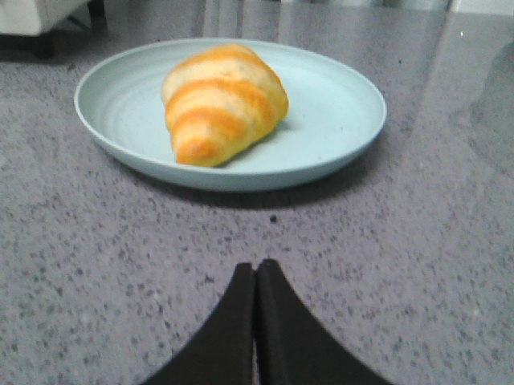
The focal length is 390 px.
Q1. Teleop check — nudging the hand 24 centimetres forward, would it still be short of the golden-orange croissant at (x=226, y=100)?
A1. No.

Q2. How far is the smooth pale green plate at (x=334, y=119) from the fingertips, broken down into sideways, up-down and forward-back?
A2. Right by 5.7 centimetres, up by 1.3 centimetres, forward by 19.1 centimetres.

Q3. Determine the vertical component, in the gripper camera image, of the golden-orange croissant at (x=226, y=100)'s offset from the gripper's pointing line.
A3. Up by 3.6 centimetres.

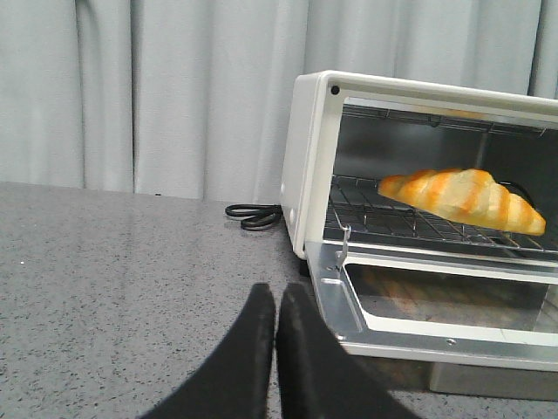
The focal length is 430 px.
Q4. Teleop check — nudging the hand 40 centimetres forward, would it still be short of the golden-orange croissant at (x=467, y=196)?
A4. No.

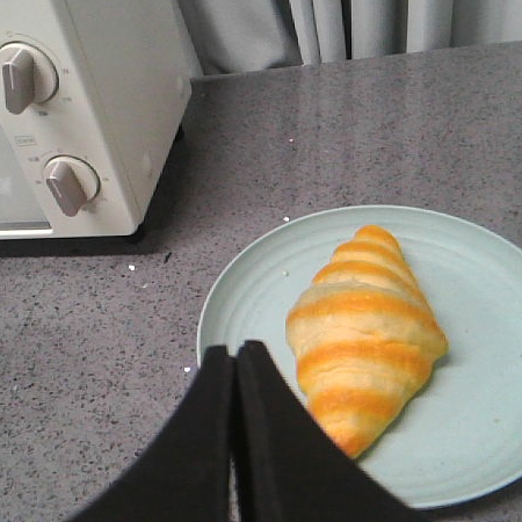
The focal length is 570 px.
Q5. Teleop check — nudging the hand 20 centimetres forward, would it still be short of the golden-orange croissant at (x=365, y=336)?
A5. No.

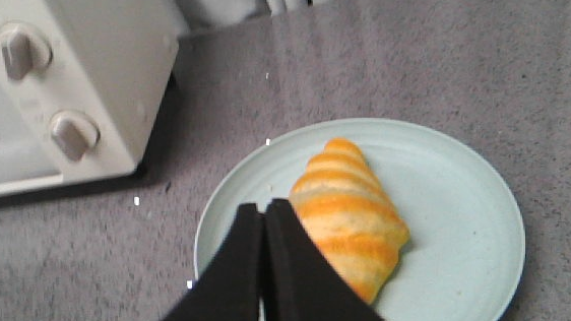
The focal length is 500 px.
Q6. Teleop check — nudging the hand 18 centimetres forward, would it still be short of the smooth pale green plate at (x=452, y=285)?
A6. No.

